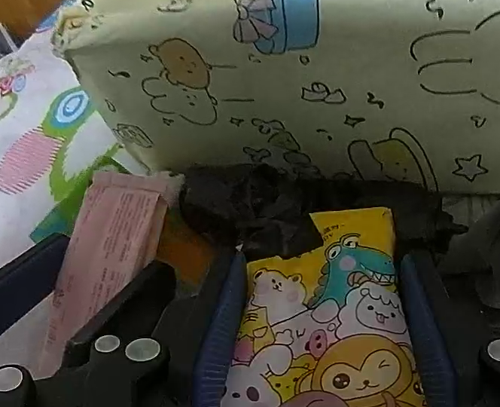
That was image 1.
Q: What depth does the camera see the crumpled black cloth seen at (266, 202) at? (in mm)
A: 162 mm
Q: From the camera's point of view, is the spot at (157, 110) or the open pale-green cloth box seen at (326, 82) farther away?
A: the spot at (157, 110)
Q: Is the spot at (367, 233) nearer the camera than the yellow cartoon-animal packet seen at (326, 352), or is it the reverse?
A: the yellow cartoon-animal packet seen at (326, 352)
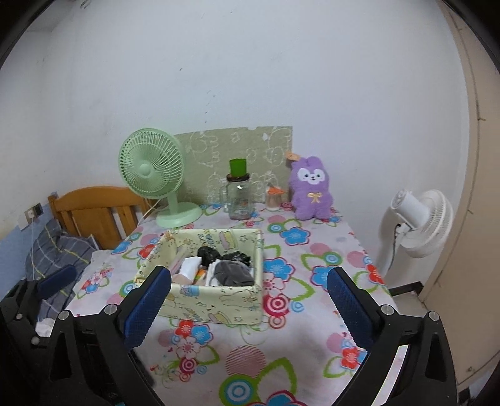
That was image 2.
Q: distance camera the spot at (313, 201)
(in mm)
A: 573 mm
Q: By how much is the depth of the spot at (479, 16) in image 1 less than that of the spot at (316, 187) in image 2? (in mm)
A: 470 mm
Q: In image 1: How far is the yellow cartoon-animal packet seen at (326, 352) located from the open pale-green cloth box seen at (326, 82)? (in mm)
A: 90 mm
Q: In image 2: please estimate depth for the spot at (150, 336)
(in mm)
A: 253 mm
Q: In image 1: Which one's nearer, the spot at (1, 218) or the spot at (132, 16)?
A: the spot at (132, 16)
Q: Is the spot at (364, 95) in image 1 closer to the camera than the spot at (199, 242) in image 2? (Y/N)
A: Y
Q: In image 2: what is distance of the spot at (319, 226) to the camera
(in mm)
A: 556 mm
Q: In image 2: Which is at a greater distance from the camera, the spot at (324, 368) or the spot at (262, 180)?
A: the spot at (262, 180)
